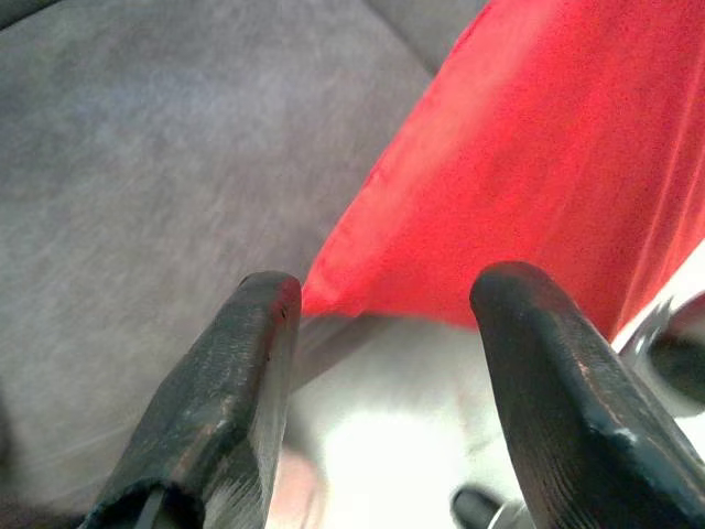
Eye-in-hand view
Along the camera's viewing axis, the point at [53, 439] is 35.8cm out.
Depth-wise, of the point at [255, 342] and the point at [90, 389], the nearer is the point at [255, 342].
The Euclidean distance from the point at [324, 192] to the point at [90, 389] measures 25.2cm.
From the lens, the point at [444, 449] is about 63.4cm away.
The point at [444, 449] lies at a distance from the point at [53, 439] of about 47.6cm.
The estimated depth of the point at [136, 76] from the camera is 45.1cm.
In this image, the depth of the point at [40, 77] is roughly 47.0cm.
